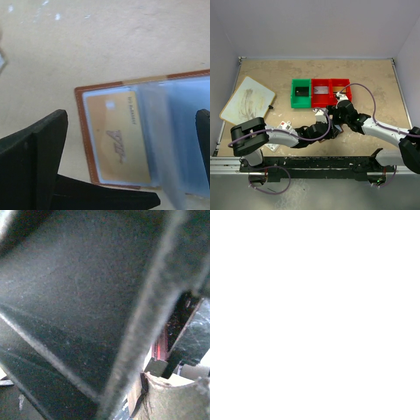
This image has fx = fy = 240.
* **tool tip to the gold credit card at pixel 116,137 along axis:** 2.5 centimeters
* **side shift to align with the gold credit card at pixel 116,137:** left by 1.5 centimeters
